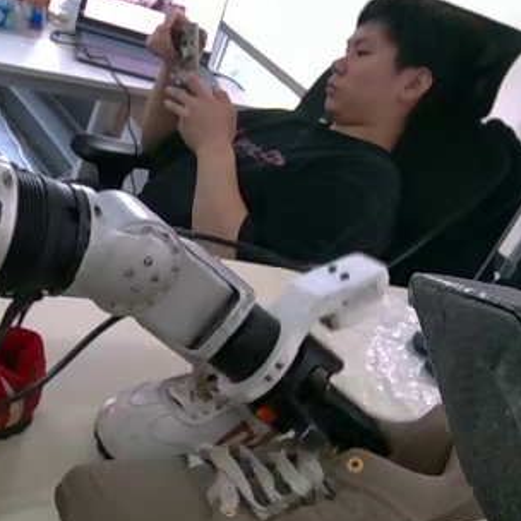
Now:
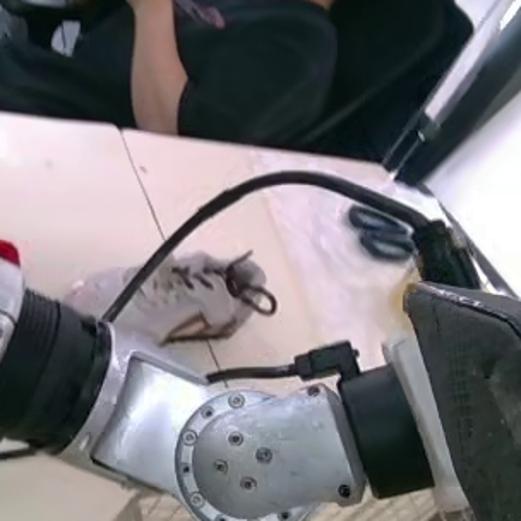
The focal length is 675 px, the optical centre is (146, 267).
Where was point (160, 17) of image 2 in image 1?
[221, 158]
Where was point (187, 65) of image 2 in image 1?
[247, 201]
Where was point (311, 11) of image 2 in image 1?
[372, 152]
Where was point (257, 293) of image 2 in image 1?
hidden
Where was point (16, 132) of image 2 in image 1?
hidden
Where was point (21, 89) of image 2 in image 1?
hidden
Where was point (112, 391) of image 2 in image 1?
moved
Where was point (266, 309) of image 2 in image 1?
hidden
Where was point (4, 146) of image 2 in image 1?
hidden
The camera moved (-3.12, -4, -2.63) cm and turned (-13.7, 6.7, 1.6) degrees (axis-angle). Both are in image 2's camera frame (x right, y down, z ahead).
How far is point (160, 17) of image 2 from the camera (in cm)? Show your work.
Same point in image 1: (221, 158)
Lens distortion: small
Corrected for the turn = (221, 158) rotated by (13.7, -6.7, -1.6) degrees = (138, -18)
Parallax in y = -18 - 17 = -35 px
Pixels from centre = -18 - 267 = -285 px
Depth = (focal length × move down - pixels from centre × move ahead) / parallax = (675 × (-4) - (-285) × (-2.63)) / (-35) = (-2700 - 749.55) / (-35) = -3449.55 / (-35) = 98.6 cm
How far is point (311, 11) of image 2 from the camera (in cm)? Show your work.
Same point in image 1: (372, 152)
Lens distortion: small
Corrected for the turn = (372, 152) rotated by (13.7, -6.7, -1.6) degrees = (294, -24)
Parallax in y = -24 - 11 = -35 px
Pixels from centre = -24 - 267 = -291 px
Depth = (focal length × move down - pixels from centre × move ahead) / parallax = (675 × (-4) - (-291) × (-2.63)) / (-35) = (-2700 - 765.33) / (-35) = -3465.33 / (-35) = 99.0 cm
